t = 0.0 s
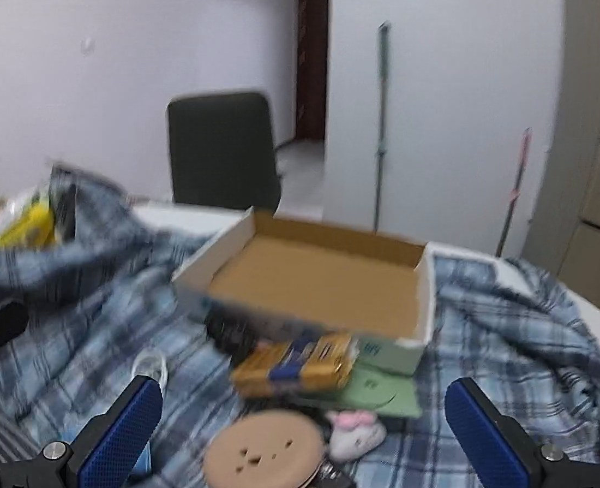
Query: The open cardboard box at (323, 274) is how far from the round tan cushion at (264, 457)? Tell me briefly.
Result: Straight line: 25 centimeters.
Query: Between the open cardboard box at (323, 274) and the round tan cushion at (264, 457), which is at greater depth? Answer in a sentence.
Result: I think the open cardboard box.
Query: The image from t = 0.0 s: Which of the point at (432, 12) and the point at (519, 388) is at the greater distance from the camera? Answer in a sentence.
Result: The point at (432, 12), it's more distant.
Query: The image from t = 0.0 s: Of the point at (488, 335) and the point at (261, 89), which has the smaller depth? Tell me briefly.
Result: The point at (488, 335).
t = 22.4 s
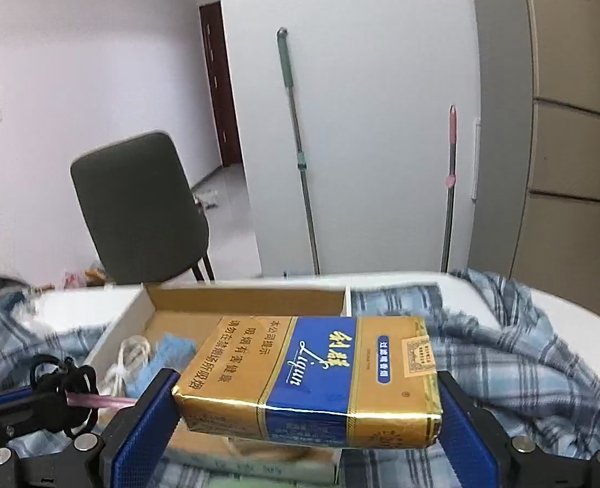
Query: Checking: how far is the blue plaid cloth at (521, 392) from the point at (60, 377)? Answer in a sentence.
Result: I get 31 centimeters.
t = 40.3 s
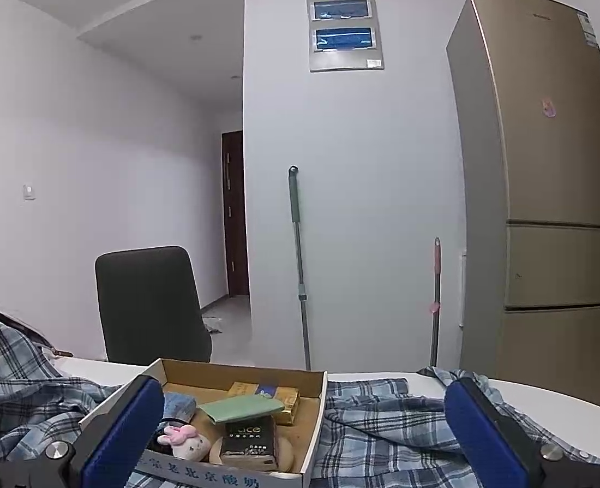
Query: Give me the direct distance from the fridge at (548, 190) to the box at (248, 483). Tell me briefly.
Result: Roughly 101 centimeters.
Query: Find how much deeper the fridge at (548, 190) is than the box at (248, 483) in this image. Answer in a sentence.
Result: The fridge at (548, 190) sits 55 centimeters further back.
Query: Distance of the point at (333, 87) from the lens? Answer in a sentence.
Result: That's 137 centimeters.
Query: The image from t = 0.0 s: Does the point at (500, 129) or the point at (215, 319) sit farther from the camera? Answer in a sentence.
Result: That's the point at (500, 129).
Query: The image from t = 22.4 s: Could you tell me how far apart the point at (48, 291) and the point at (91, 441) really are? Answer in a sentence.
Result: I get 59 centimeters.
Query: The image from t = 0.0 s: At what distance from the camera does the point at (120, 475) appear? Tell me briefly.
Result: About 6 centimeters from the camera.
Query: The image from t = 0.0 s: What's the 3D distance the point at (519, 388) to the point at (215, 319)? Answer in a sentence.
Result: My estimate is 30 centimeters.
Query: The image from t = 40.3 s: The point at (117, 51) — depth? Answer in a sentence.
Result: That's 205 centimeters.
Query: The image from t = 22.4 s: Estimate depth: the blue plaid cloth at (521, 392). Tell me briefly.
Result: 20 centimeters, roughly.
